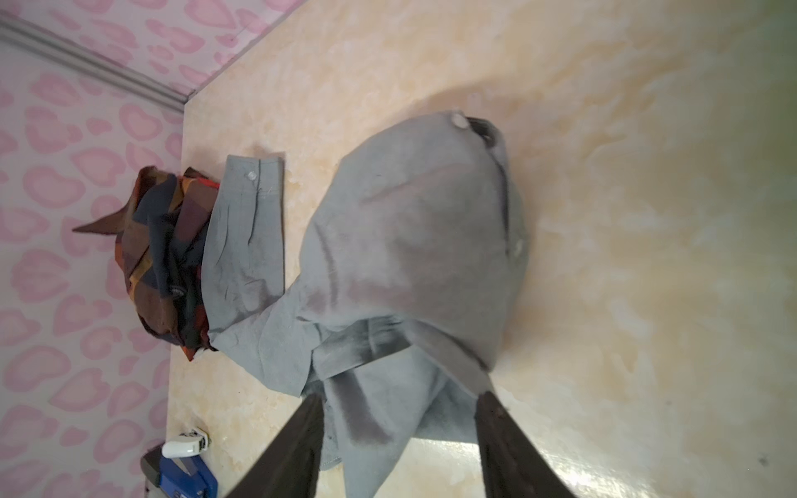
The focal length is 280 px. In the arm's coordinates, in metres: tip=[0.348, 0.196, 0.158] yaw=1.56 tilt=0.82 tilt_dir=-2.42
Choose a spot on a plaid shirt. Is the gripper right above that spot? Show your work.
Plaid shirt: pixel (159, 227)
Going straight down, the gripper lands at: (505, 337)
Offset right in the picture ≈ -0.396 m
Offset up in the picture ≈ 0.107 m
Picture right, in the arm's axes = (cos(yaw), sin(yaw)) = (cos(1.56), sin(1.56)) = (0.011, 1.000)
Picture up, in the arm's axes = (-sin(yaw), cos(yaw)) = (-1.000, 0.011)
Move = offset right · picture right + offset up · picture up = -0.396 · (0.011, 1.000) + 0.107 · (-1.000, 0.011) = (-0.111, -0.395) m
Target = tip + move = (0.348, 0.196) + (-0.111, -0.395) = (0.237, -0.199) m
Distance to move = √((-0.111)² + (-0.395)²) = 0.410 m
Lined up (within 0.02 m)? 0.410 ≥ 0.02, so no
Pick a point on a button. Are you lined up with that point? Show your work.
Button: pixel (460, 121)
Going straight down, the gripper lands at: (505, 337)
Offset right in the picture ≈ -0.010 m
Offset up in the picture ≈ 0.142 m
Picture right, in the arm's axes = (cos(yaw), sin(yaw)) = (cos(1.56), sin(1.56)) = (0.011, 1.000)
Picture up, in the arm's axes = (-sin(yaw), cos(yaw)) = (-1.000, 0.011)
Move = offset right · picture right + offset up · picture up = -0.010 · (0.011, 1.000) + 0.142 · (-1.000, 0.011) = (-0.142, -0.008) m
Target = tip + move = (0.348, 0.196) + (-0.142, -0.008) = (0.206, 0.188) m
Distance to move = √((-0.142)² + (-0.008)²) = 0.142 m
Lined up (within 0.02 m)? 0.142 ≥ 0.02, so no
